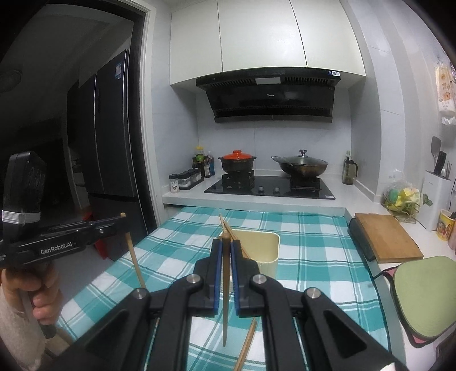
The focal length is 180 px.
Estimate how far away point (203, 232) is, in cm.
72.0
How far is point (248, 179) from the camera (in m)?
1.110
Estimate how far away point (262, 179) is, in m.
1.210
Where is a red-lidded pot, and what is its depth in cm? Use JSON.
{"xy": [236, 161], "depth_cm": 105.6}
